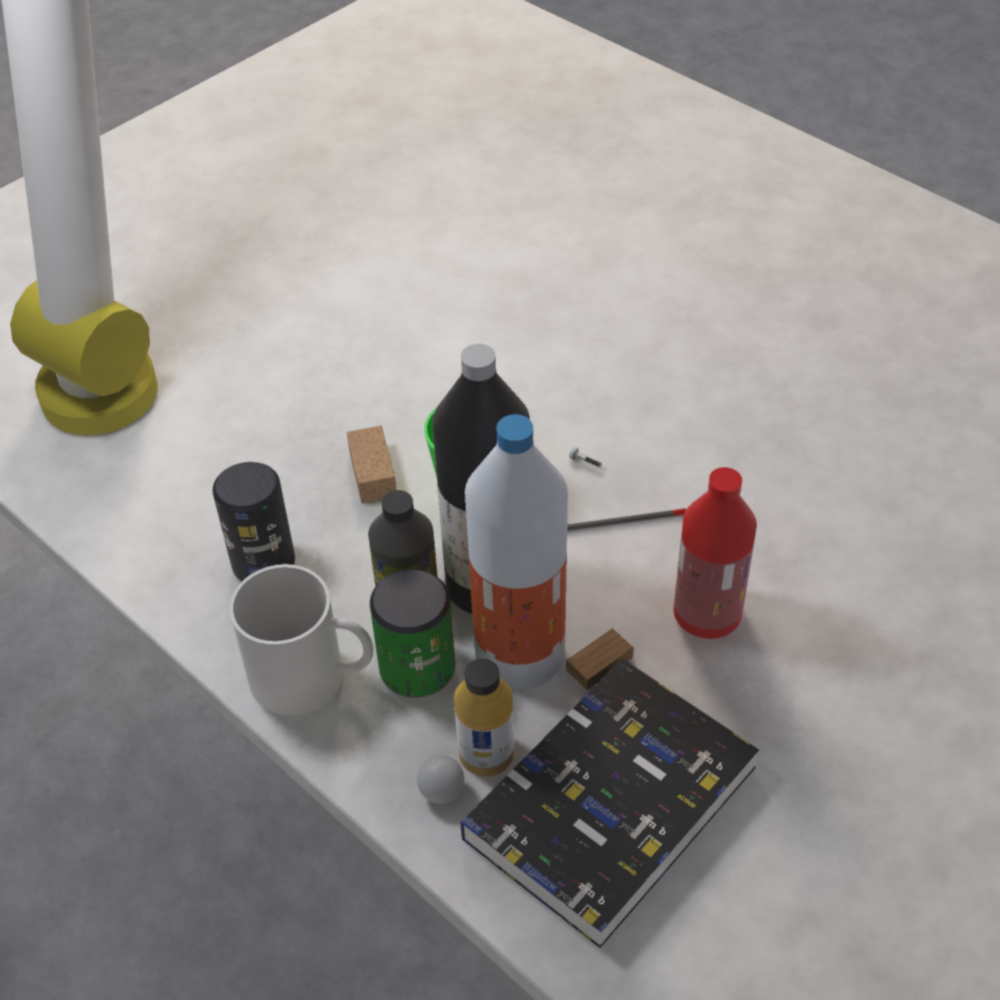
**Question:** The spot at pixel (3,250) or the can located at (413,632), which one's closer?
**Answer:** the can located at (413,632)

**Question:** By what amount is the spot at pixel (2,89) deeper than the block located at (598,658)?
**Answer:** approx. 2.39 m

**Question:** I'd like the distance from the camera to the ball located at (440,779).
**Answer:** approx. 1.28 m

